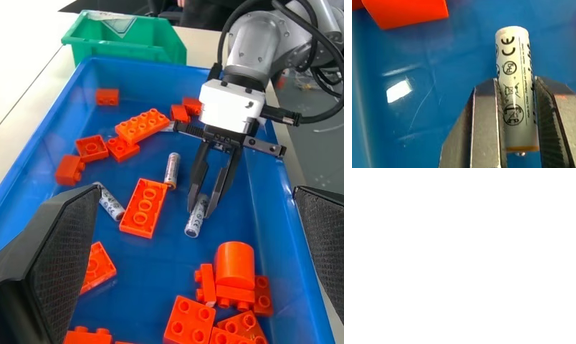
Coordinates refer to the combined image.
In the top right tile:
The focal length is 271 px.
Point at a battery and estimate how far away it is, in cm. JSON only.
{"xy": [515, 76], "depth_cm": 10.0}
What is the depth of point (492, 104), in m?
0.080
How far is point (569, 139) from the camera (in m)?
0.064
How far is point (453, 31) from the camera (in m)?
0.125
